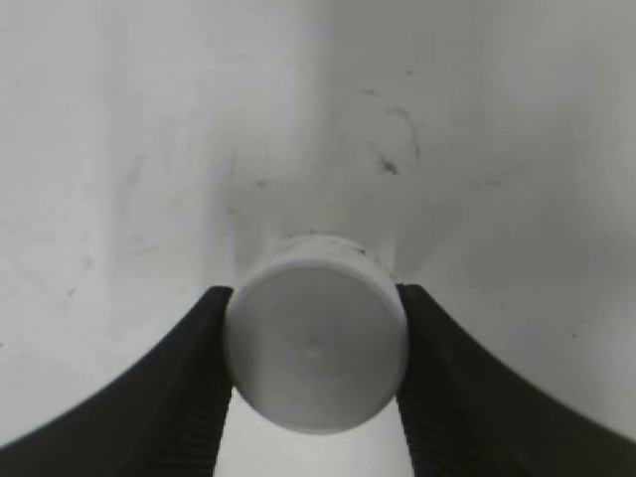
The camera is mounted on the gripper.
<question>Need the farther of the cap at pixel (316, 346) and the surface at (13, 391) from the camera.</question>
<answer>surface at (13, 391)</answer>
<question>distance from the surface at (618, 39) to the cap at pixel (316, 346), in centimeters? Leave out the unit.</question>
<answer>10.2</answer>
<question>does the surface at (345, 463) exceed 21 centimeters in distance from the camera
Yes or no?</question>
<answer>no</answer>
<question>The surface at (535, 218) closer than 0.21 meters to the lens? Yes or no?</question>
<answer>yes</answer>
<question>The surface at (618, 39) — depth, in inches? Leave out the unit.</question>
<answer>4.7</answer>
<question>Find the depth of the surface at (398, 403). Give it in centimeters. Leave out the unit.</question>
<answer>11.5</answer>
